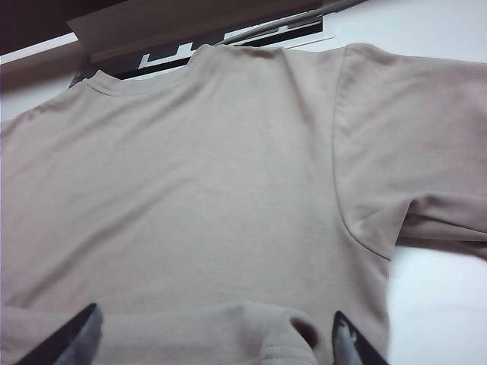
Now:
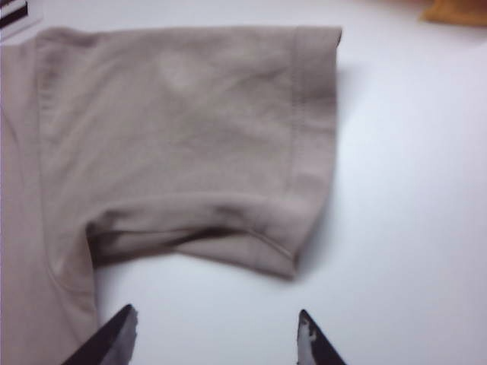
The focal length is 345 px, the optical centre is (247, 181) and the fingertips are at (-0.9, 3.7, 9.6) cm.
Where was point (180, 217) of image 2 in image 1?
out of view
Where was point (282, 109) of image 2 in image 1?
out of view
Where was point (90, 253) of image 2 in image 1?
[401, 226]
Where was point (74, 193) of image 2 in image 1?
[368, 176]
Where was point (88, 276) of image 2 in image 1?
[392, 245]
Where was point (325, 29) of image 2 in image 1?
out of view
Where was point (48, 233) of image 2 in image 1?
[342, 200]
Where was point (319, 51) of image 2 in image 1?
out of view
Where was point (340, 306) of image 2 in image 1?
out of view
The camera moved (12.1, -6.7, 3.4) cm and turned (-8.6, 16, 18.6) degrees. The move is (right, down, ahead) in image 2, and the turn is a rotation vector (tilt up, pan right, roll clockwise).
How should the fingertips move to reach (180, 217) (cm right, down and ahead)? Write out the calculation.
Match in image 1: out of view, so can't triangulate
Depth by eye: about 20.1 cm
Right of the camera = (x - centre x) * depth / focal length = (180 - 247) * 20.1 / 345 = -3.9 cm
Down from the camera = (y - centre y) * depth / focal length = (217 - 181) * 20.1 / 345 = 2.1 cm
Offset = (right, down, depth) - fingertips = (-3.9, 2.1, 20.1) - (-0.9, 3.7, 9.6) = (-3.0, -1.6, 10.5) cm
Between the fingers? no
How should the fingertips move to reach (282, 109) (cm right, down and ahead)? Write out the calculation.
Match in image 1: out of view, so can't triangulate
Depth by eye: about 21.3 cm
Right of the camera = (x - centre x) * depth / focal length = (282 - 247) * 21.3 / 345 = 2.2 cm
Down from the camera = (y - centre y) * depth / focal length = (109 - 181) * 21.3 / 345 = -4.4 cm
Offset = (right, down, depth) - fingertips = (2.2, -4.4, 21.3) - (-0.9, 3.7, 9.6) = (3.1, -8.1, 11.7) cm
Between the fingers? no
